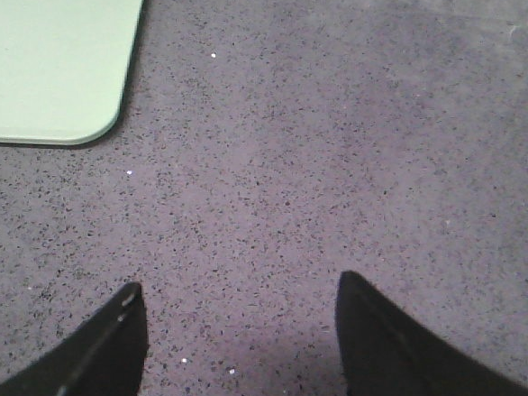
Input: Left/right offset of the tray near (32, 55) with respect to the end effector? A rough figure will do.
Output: Something like 7 inches to the left.
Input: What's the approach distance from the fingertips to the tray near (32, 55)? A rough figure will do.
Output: 12 inches from the fingertips.
